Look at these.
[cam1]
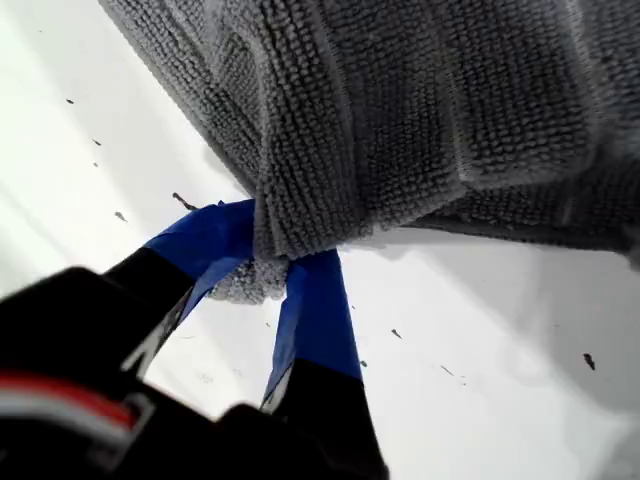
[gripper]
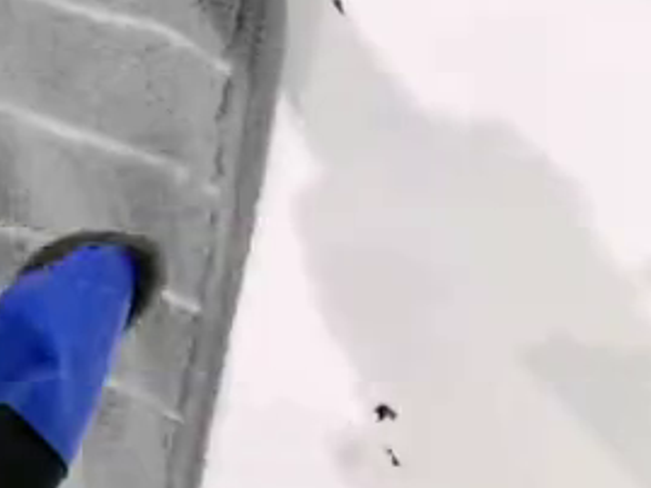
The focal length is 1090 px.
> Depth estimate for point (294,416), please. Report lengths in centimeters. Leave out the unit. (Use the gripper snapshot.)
20.8
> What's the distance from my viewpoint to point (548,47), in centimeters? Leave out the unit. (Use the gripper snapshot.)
17.0
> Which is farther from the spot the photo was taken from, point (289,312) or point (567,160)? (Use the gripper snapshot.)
point (289,312)
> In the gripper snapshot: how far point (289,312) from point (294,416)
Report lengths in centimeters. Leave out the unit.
2.0
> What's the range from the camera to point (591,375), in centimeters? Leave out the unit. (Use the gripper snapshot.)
18.4
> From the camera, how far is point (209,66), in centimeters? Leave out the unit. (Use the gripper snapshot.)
19.3
